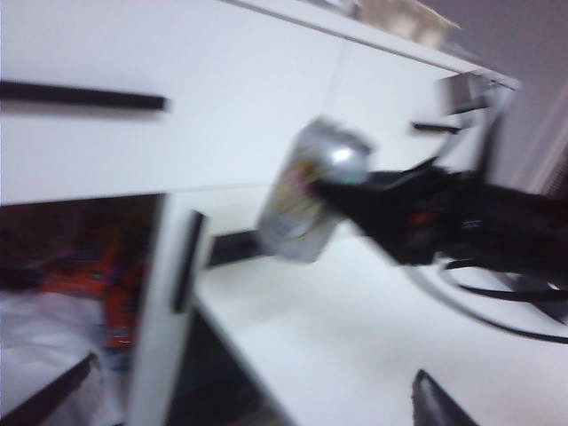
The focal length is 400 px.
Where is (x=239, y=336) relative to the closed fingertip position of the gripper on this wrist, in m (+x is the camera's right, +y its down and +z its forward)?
(-0.048, 0.097, 0.347)

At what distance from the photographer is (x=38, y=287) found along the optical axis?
77.1cm

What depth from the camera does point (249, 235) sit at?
1.870 ft

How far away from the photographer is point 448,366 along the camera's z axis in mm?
501

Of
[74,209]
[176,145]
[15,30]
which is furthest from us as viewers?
[74,209]

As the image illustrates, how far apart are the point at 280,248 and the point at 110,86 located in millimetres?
200

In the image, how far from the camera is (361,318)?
532 millimetres

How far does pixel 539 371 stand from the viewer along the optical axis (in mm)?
547

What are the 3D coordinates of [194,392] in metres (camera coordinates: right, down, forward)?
(-0.172, 0.317, 0.718)

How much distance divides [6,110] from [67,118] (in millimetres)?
43

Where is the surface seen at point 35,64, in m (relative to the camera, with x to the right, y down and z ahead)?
(-0.190, -0.112, 0.300)

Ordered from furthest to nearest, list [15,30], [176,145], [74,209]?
[74,209] → [176,145] → [15,30]

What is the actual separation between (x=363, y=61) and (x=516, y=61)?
514mm

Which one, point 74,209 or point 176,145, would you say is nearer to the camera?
point 176,145

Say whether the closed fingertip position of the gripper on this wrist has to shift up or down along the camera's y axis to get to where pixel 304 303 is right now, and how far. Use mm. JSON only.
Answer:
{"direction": "down", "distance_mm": 79}

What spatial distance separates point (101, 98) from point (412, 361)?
43.7cm

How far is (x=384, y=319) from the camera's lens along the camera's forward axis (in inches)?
21.42

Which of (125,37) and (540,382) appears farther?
(540,382)

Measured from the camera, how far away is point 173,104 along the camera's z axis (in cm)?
39.0

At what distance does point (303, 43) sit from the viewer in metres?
0.448

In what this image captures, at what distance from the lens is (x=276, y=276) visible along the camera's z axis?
558 millimetres

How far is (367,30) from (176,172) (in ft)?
0.963

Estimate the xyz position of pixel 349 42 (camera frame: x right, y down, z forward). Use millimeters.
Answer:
(70, -209, 490)

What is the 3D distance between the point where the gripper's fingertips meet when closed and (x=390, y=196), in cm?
18.1

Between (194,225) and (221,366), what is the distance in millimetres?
362

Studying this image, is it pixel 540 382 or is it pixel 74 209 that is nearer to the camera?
pixel 540 382

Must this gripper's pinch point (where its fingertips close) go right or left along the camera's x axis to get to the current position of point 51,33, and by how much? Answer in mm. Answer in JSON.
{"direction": "left", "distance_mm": 167}
